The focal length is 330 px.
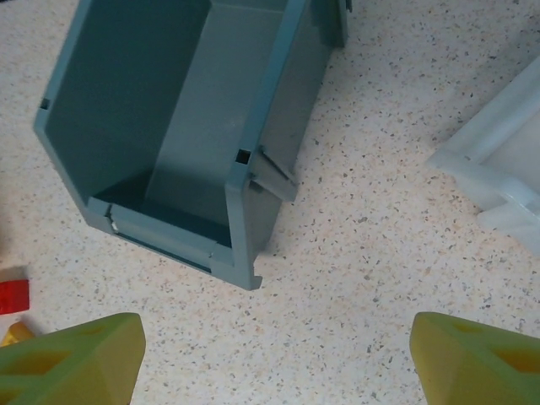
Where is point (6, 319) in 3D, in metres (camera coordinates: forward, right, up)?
(0.339, -0.275, -0.118)

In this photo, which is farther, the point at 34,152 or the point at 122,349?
the point at 34,152

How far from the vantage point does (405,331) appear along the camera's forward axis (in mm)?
239

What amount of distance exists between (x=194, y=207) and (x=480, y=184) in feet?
0.71

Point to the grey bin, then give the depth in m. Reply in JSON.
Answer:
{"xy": [195, 126], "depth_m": 0.305}

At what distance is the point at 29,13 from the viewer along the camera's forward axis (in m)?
0.40

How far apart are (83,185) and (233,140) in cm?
12.4

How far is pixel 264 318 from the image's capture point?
0.879 feet

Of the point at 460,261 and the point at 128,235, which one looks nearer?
the point at 460,261

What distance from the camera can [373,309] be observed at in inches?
9.72

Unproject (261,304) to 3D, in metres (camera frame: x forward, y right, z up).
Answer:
(0.270, -0.008, -0.080)

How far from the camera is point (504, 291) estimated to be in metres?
0.23

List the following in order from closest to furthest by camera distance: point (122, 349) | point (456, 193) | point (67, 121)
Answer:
point (122, 349)
point (67, 121)
point (456, 193)

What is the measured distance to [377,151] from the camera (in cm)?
26.2

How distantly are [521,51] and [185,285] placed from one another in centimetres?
32.5

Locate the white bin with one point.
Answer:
(506, 169)

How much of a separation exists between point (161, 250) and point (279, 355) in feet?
0.41

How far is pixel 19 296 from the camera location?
0.33 metres

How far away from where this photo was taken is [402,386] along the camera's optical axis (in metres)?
0.23
